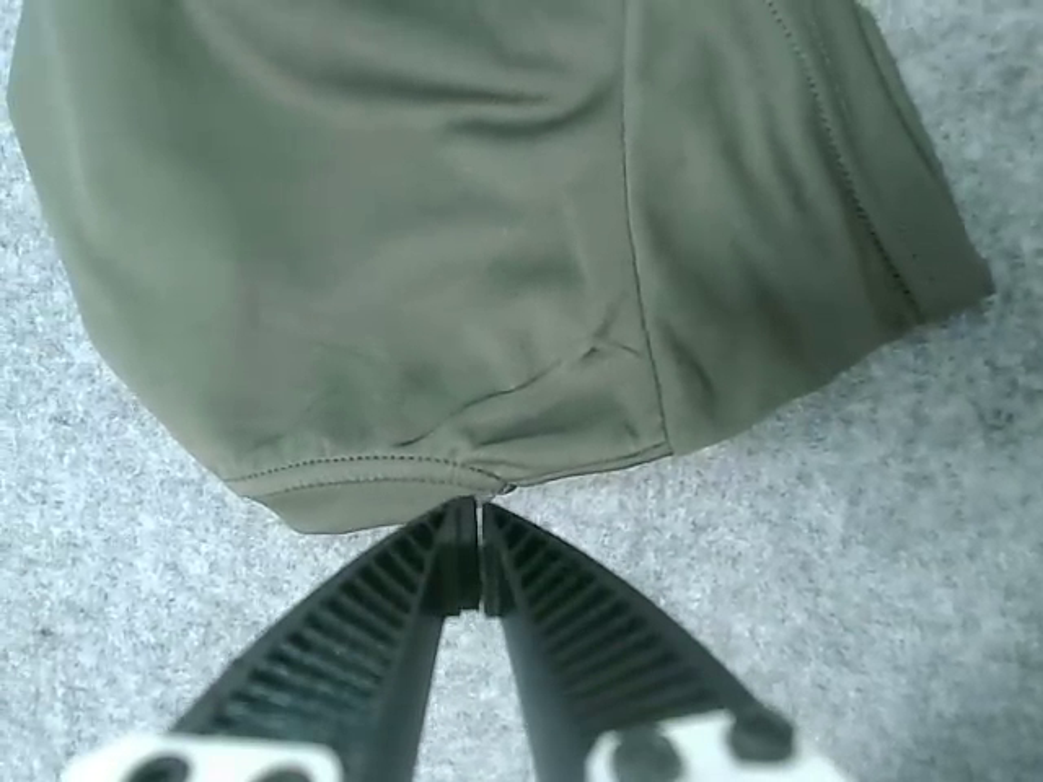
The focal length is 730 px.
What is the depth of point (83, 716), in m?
0.28
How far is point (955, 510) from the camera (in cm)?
19.4
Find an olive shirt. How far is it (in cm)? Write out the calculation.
Pixel: (488, 259)
Edge pixels: (66, 267), (986, 267)
Apparent size = 986 - 66 = 920 px
True size ≈ 27.0 cm
Depth = focal length · true size / apparent size = 730 · 27.0 / 920 = 21.4 cm
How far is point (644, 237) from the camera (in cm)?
20.7
